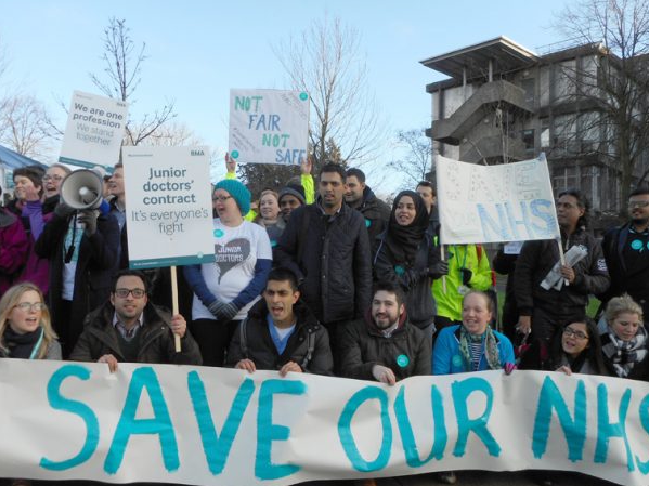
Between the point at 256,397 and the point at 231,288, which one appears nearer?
the point at 256,397

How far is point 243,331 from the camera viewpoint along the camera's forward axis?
3875 mm

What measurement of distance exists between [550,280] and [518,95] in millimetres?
30676

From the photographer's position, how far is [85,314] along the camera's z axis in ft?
13.2

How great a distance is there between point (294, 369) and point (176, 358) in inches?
29.8

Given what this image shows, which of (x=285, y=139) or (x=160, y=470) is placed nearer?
(x=160, y=470)

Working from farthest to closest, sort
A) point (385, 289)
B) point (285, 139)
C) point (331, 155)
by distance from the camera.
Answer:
point (331, 155) → point (285, 139) → point (385, 289)

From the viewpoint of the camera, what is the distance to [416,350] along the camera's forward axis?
3.99 m

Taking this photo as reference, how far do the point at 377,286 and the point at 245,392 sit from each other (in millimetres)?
1250

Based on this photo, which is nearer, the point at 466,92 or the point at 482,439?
the point at 482,439

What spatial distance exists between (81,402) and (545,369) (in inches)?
126

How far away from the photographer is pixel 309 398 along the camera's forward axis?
3482mm

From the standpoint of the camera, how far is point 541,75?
115 ft

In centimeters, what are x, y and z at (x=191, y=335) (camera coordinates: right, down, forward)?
(-96, 66, 408)

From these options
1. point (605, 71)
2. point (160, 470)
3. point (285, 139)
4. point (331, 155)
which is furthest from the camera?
point (605, 71)

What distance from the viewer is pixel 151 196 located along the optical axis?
363 cm

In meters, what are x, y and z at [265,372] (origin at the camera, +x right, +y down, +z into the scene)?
(-0.36, 0.79, 3.49)

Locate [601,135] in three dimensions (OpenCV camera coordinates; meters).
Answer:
(11.76, -4.56, 24.74)

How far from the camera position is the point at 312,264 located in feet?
14.4

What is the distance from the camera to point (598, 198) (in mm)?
33404

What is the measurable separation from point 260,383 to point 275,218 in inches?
99.4

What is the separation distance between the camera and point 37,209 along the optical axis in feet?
15.2

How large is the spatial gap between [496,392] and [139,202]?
8.56ft
